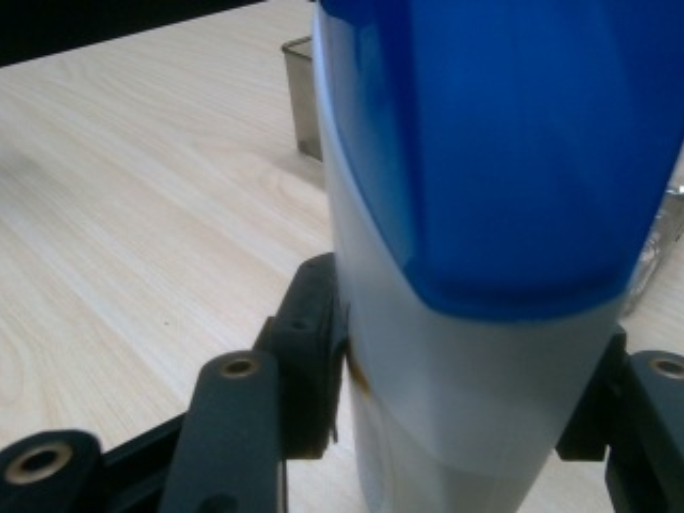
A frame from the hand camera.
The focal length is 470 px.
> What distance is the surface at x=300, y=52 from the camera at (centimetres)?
Approx. 32.3 centimetres.
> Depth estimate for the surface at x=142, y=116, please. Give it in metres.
Approx. 0.412 metres.
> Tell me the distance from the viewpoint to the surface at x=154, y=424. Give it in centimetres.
Approx. 20.2 centimetres.
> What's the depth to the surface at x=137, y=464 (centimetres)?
Approx. 6.5 centimetres.
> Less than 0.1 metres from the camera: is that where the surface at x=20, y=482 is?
Yes.
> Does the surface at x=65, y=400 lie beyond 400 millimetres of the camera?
No.
